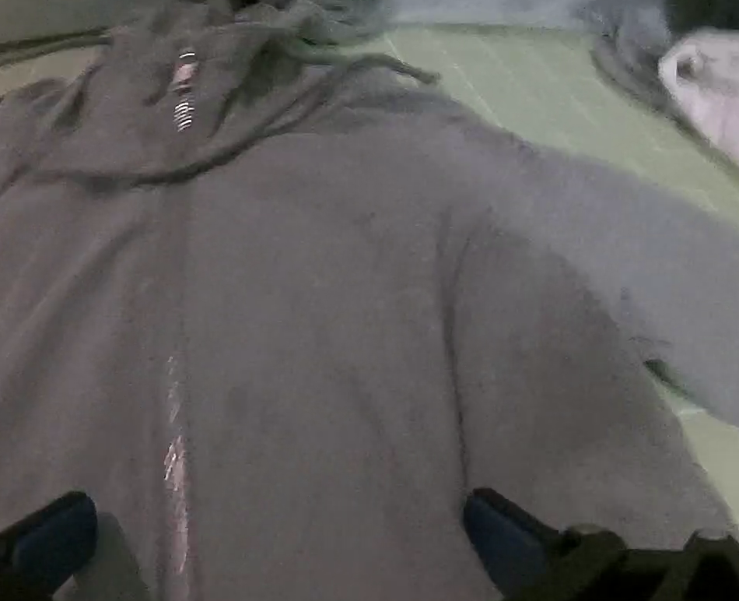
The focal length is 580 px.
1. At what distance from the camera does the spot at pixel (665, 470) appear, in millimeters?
172 mm
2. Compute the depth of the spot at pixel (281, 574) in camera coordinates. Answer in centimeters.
13.7 cm
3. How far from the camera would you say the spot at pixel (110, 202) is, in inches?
9.5 in
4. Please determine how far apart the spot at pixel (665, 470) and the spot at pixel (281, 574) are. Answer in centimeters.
12.9 cm
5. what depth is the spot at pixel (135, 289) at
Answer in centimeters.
20.4 cm
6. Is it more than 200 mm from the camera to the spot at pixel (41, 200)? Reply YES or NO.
YES
